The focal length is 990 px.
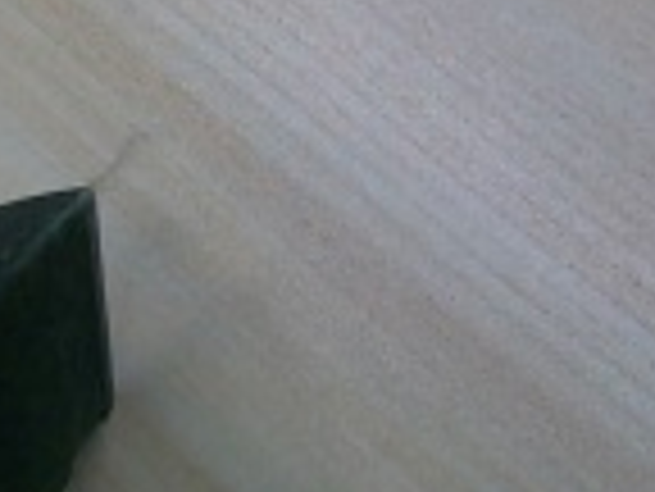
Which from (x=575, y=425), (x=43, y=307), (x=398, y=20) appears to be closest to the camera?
(x=43, y=307)

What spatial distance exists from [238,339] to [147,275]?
1.3 cm

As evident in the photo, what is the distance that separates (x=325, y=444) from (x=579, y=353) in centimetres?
2.7

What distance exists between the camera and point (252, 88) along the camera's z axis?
11.7cm

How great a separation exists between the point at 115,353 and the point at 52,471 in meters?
0.03

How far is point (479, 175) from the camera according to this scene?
0.11 m

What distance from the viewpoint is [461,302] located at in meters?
0.10

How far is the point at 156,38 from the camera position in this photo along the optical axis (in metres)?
0.12

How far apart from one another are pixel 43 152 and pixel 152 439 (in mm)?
36

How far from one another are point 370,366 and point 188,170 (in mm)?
31

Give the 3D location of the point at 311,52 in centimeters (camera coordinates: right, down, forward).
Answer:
(-0.2, -2.3, 11.8)

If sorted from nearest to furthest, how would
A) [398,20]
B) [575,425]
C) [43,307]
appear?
[43,307] < [575,425] < [398,20]

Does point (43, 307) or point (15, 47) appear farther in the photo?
point (15, 47)

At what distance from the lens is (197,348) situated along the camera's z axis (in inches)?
4.18

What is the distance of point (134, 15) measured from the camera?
0.404 feet

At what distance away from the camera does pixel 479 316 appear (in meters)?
0.10

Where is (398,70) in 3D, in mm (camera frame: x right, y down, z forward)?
(8, -21, 115)

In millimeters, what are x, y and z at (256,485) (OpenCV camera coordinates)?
(-6, 23, 100)

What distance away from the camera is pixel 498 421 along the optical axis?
0.10m

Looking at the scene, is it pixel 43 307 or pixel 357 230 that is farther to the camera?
pixel 357 230

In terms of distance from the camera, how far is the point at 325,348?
0.10 m

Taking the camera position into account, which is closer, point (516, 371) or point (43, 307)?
point (43, 307)
